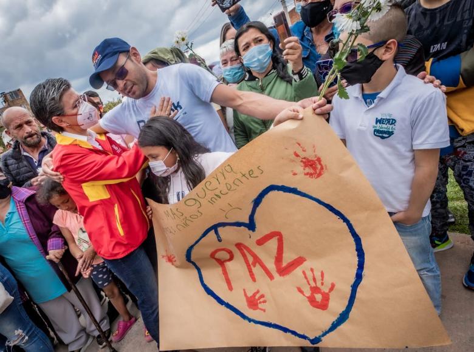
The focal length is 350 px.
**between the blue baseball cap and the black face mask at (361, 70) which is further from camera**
blue baseball cap

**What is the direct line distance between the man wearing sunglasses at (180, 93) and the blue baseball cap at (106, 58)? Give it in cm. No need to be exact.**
29

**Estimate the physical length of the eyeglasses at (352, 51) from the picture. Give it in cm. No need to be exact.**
17

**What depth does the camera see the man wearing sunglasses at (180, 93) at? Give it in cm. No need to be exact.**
137

